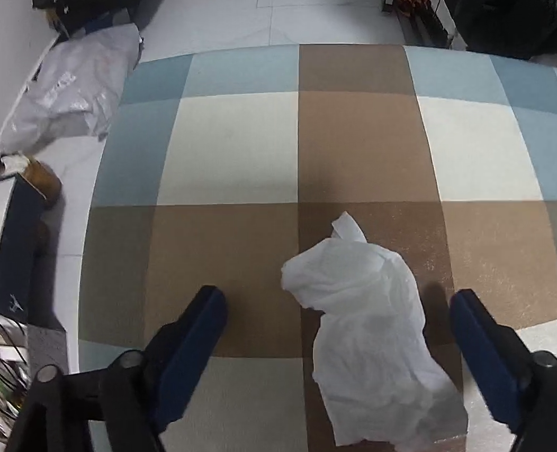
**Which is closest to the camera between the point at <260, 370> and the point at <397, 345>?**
the point at <397, 345>

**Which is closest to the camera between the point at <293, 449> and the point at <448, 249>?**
the point at <293, 449>

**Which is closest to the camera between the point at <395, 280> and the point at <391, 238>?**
the point at <395, 280>

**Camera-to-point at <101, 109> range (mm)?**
630 mm

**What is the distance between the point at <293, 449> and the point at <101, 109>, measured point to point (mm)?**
751 mm

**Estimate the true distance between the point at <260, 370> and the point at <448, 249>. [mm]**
91 mm

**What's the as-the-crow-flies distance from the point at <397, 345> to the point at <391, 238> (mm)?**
51 mm

